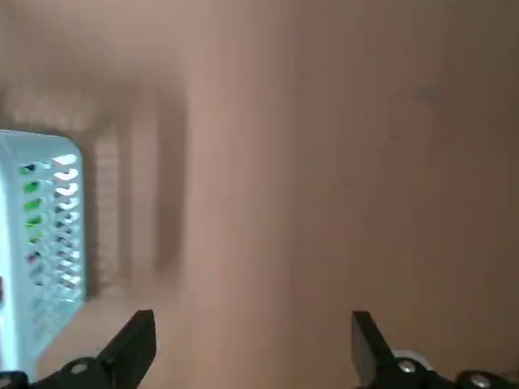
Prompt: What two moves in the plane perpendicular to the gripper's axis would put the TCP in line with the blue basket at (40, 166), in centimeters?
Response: The gripper should go 24.0 centimeters to the left and 6.5 centimeters up.

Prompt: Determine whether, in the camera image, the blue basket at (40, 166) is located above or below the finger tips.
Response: In the camera image, the blue basket at (40, 166) is above the finger tips.

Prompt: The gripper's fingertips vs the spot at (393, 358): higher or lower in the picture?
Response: The gripper's fingertips are higher in the picture.

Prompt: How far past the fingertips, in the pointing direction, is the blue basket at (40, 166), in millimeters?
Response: 204 millimeters ahead.

